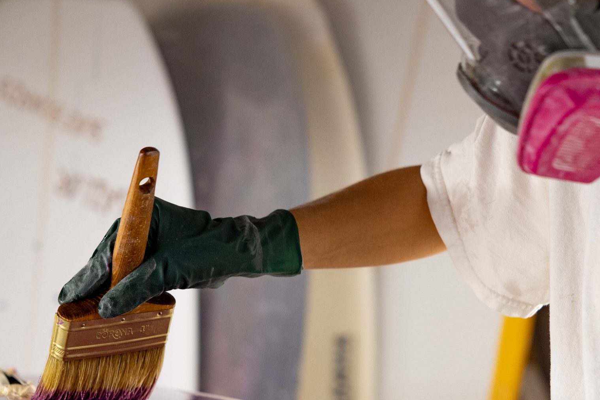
i need the depth for the pink respirator filter @ (585, 122)
Answer in meters. Roughly is fine.
Answer:
0.6
How much is the distance from the glove cuff @ (280, 244) to the surfboard @ (243, 182)? Answer in meters. Roughly is fine.
Answer:
1.1
Between the green rubber glove @ (190, 256) and the pink respirator filter @ (585, 122), what's the distance? Answer in meters. Roughly is fine.
Answer:
0.3
